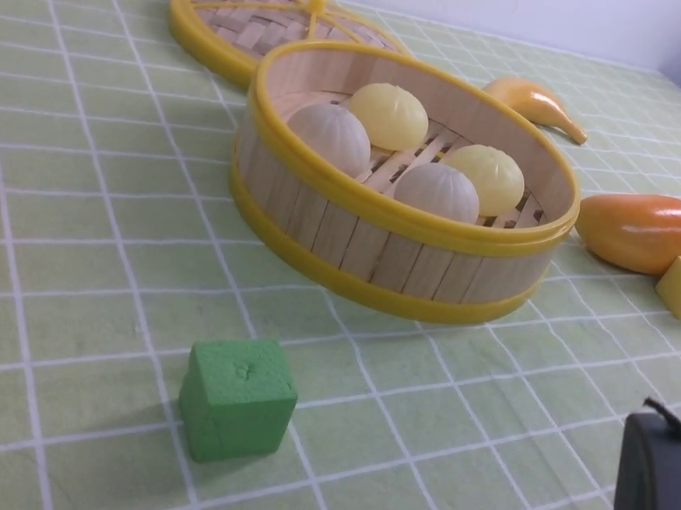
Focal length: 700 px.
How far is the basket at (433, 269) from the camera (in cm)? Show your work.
True size ≈ 19.7 cm
Opposite edges: (245, 116), (551, 257)
Apparent size = √((551 - 245)² + (257 - 116)²) = 337 px
Distance = focal length · true size / apparent size = 700 · 19.7 / 337 = 40.9 cm
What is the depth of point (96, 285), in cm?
32.7
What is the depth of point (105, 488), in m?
0.26
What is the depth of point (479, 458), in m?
0.34
